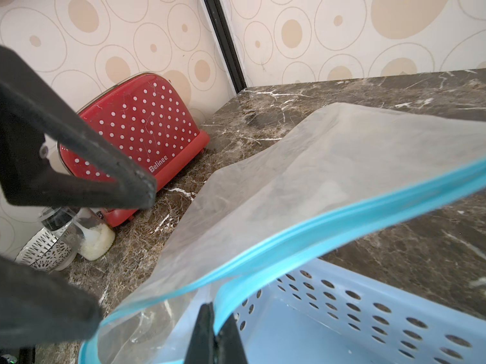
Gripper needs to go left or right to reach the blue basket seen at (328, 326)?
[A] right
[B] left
[A] right
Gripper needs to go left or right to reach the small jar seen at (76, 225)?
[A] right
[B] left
[B] left
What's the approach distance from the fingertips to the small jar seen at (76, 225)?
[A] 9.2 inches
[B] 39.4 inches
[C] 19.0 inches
[A] 9.2 inches
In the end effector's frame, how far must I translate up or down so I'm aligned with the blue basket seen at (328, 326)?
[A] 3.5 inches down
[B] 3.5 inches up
[A] 3.5 inches down
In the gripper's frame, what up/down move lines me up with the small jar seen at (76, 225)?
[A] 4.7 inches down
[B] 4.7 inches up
[A] 4.7 inches down
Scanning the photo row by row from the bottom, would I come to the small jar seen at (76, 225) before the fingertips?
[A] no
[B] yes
[A] no
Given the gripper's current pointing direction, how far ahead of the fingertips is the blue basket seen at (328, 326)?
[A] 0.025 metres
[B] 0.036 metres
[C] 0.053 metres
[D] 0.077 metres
[C] 0.053 metres
